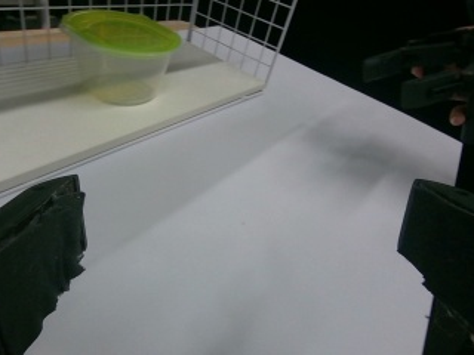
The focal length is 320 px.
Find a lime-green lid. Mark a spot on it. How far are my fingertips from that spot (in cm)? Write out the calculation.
Where the fingertips would meet: pixel (239, 199), depth: about 11.4 cm
Lime-green lid: pixel (120, 30), depth: about 32.8 cm
Forward = object depth - fingertip depth = 32.8 - 11.4 = 21.4 cm
Right of the fingertips: about -10.3 cm
Down from the fingertips: about -15.9 cm
Distance = sqrt(forward^2 + right^2 + down^2) = sqrt(21.4^2 + (-10.3)^2 + (-15.9)^2) = 28.6 cm
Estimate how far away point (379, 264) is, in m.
0.26
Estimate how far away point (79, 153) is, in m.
0.25
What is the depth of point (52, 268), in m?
0.07
